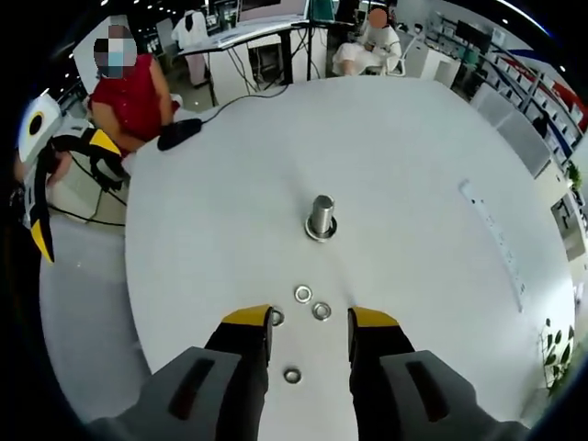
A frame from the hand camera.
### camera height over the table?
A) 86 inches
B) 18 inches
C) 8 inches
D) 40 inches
C

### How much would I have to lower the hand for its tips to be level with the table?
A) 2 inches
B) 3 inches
B

